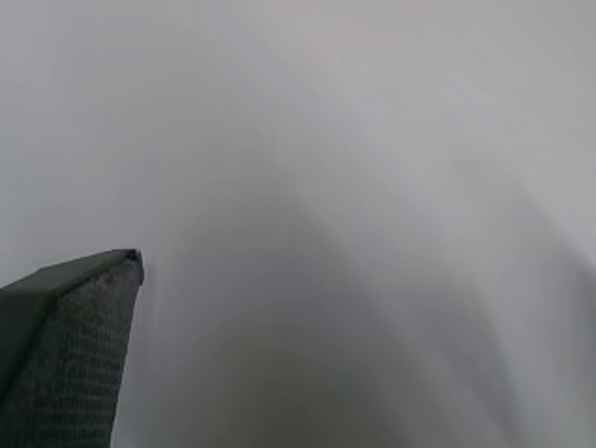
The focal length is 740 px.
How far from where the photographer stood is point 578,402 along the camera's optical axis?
11.3cm

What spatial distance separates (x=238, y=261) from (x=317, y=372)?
0.022m

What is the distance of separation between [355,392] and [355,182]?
0.037m

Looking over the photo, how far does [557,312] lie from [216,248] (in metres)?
0.056

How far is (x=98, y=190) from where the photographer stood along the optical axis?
121 millimetres

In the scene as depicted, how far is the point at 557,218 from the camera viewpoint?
128mm

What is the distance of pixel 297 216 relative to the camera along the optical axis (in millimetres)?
125

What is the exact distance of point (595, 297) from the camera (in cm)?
12.1

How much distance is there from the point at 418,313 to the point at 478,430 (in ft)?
0.066

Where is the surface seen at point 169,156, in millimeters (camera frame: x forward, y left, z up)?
(126, 22, 12)

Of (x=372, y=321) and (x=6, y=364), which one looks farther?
(x=372, y=321)

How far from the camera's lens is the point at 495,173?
5.21 inches

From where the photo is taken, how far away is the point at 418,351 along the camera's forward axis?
0.378 feet

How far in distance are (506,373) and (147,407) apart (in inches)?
2.15

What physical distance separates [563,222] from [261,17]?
0.231ft

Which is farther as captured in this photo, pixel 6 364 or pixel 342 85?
pixel 342 85

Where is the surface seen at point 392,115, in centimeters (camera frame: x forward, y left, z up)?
(13.8, -1.8, 2.0)

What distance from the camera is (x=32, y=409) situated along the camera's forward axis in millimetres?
69

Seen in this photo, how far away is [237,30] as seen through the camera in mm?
145

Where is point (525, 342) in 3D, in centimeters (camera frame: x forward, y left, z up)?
(11.7, -3.6, -1.9)

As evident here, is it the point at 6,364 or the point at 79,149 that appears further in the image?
the point at 79,149
